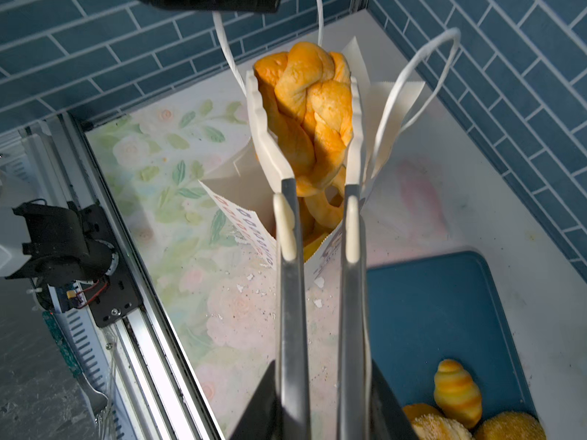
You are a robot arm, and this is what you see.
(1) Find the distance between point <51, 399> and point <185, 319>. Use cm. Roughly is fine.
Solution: Approx. 21 centimeters.
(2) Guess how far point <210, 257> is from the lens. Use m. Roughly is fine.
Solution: Approx. 0.47 meters.
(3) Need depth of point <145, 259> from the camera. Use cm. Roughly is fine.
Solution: Approx. 48 centimeters.
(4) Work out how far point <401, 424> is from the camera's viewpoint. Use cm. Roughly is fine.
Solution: Approx. 6 centimeters.
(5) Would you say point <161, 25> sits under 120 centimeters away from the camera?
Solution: Yes.
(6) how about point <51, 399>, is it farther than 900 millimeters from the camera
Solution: No.
